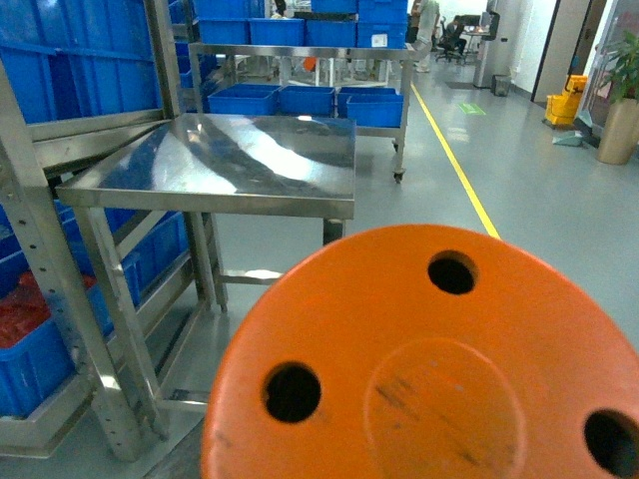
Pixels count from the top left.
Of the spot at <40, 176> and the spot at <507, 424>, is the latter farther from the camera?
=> Nope.
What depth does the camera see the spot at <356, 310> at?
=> ~7.7 cm.
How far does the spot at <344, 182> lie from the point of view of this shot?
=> ~78.4 cm.
